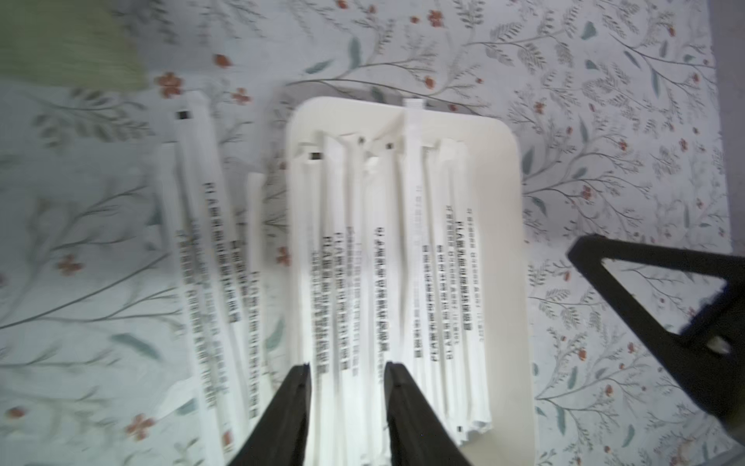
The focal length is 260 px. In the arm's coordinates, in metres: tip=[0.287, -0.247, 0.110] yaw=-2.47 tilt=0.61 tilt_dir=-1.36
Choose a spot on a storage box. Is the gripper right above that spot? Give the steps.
Storage box: at (512, 202)
Where the gripper would land: (354, 377)
Error right in the picture ≈ 0.153 m
Error up in the picture ≈ 0.078 m
Picture right, in the arm's axes = (cos(yaw), sin(yaw)) = (cos(-2.47), sin(-2.47)) = (-0.783, -0.622)
Picture up, in the arm's axes = (-sin(yaw), cos(yaw)) = (0.622, -0.783)
Move = error right * picture right + error up * picture up = 0.153 * (-0.783, -0.622) + 0.078 * (0.622, -0.783) = (-0.071, -0.156) m
New position = tip + move = (0.287, -0.247) + (-0.071, -0.156) = (0.216, -0.403) m
Distance to move = sqrt((-0.071)^2 + (-0.156)^2) = 0.171 m
Lined up (within 0.02 m)? 0.171 >= 0.02, so no
